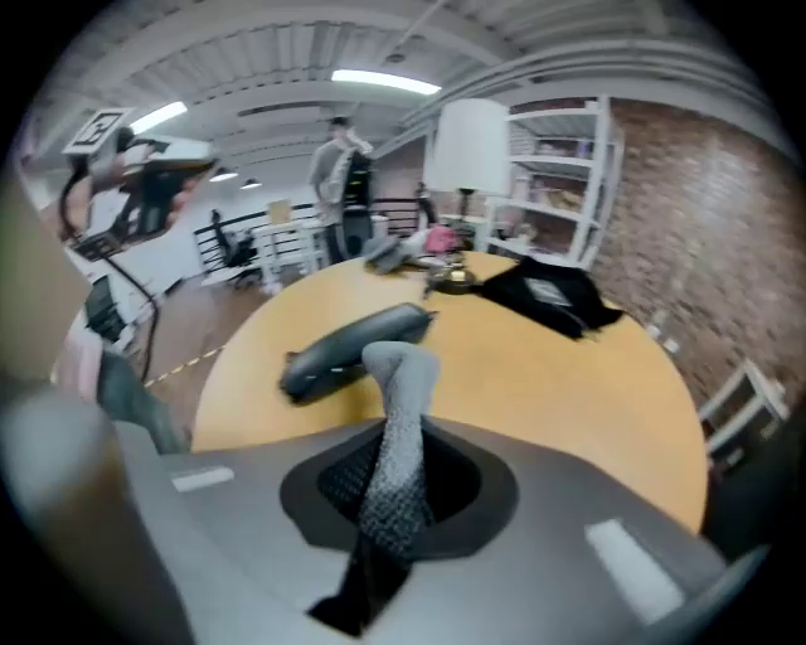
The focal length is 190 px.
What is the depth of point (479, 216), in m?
2.57
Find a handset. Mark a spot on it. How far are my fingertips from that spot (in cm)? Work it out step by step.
Where the fingertips would meet: pixel (393, 409), depth ≈ 10.7 cm
Handset: pixel (353, 347), depth ≈ 19.5 cm
Ahead = object depth − fingertip depth = 19.5 − 10.7 = 8.8 cm
Right of the fingertips ≈ -4.8 cm
Down from the fingertips ≈ -2.5 cm
Distance = √(ahead² + right² + down²) = √(8.8² + (-4.8)² + (-2.5)²) = 10.3 cm
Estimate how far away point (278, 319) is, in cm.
32.2
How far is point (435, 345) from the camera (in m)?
0.27
